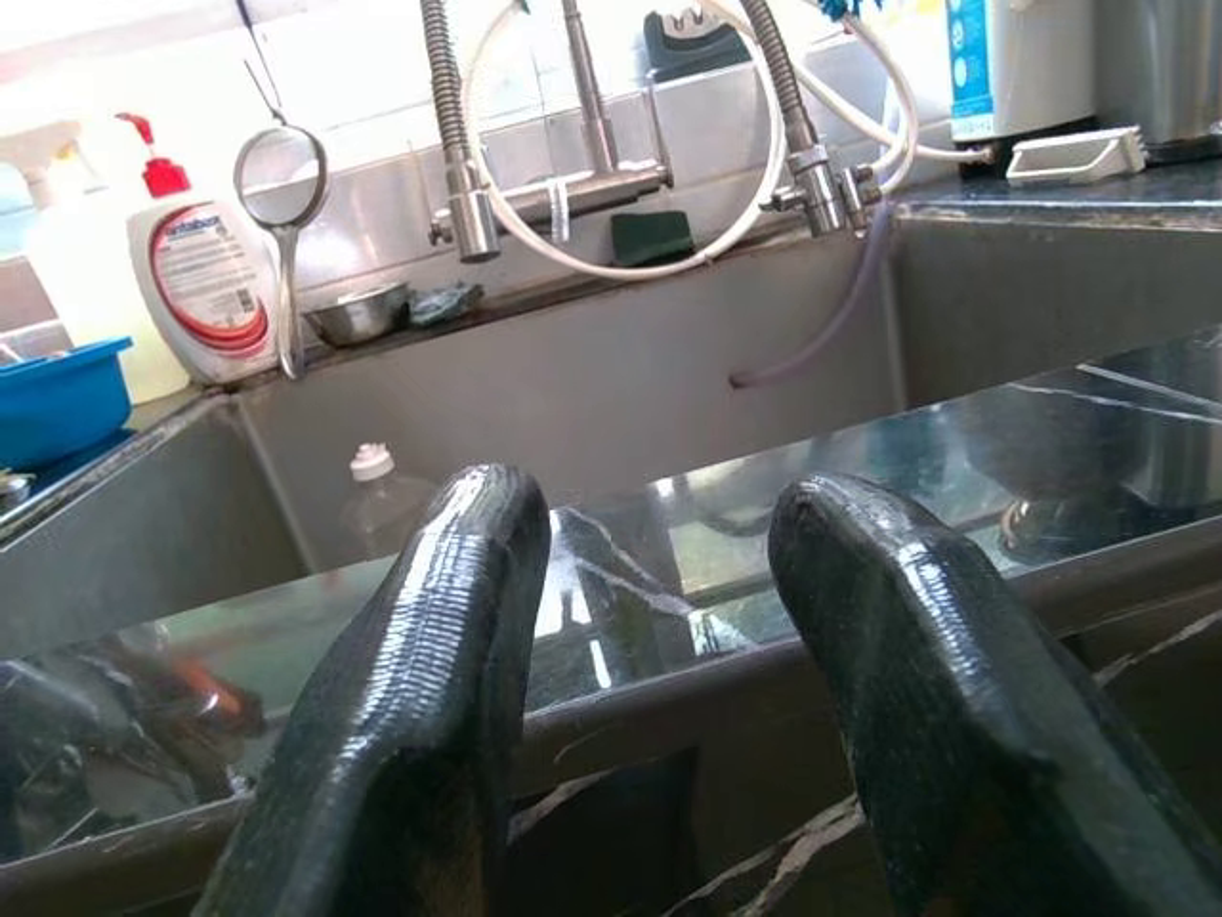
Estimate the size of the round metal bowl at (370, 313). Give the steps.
Real span ≈ 6.8 cm
Opposite edges: (316, 330), (404, 304)
Span in pixels = √((404 − 316)² + (330 − 304)²) = 92 px
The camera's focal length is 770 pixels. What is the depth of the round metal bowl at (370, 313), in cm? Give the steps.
Distance from the camera = focal length × real span / span in pixels = 770 × 6.8 / 92 = 56.9 cm
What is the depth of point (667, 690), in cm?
12.5
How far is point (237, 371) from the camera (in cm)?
56.2
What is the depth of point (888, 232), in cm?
57.4
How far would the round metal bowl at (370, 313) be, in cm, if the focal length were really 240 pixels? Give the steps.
Distance from the camera = focal length × real span / span in pixels = 240 × 6.8 / 92 = 17.7 cm
